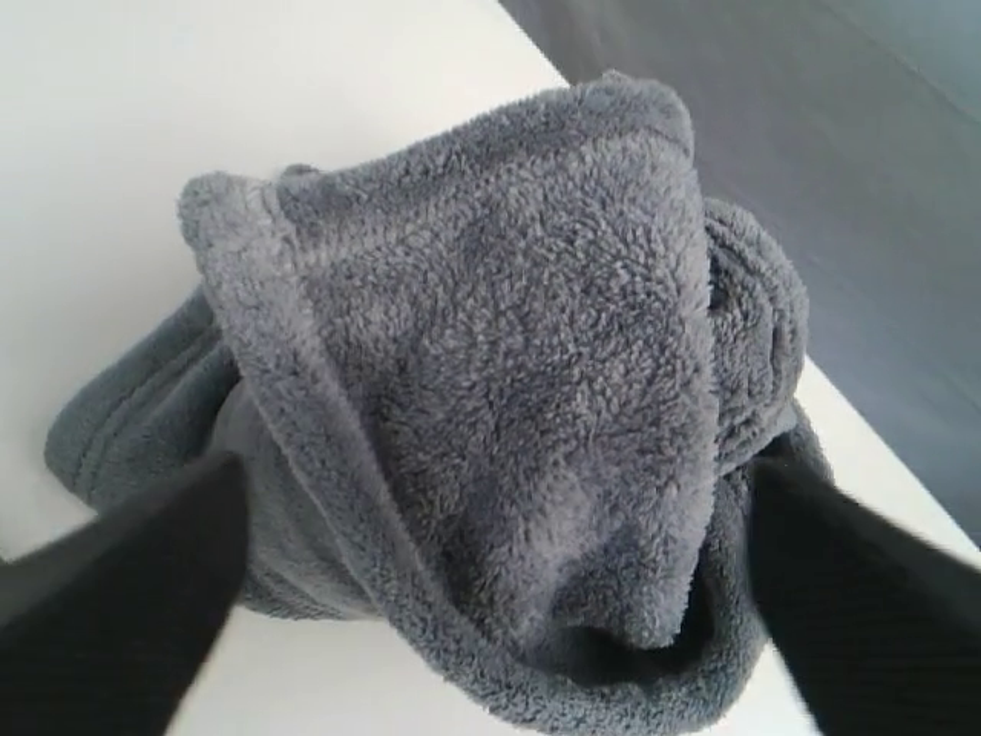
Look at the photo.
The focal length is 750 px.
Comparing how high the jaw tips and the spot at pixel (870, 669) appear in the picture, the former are higher.
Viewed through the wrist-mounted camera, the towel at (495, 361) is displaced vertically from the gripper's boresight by 0.9 centimetres up.
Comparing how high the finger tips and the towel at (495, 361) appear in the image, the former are lower.
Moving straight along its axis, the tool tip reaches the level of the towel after 5.8 centimetres.
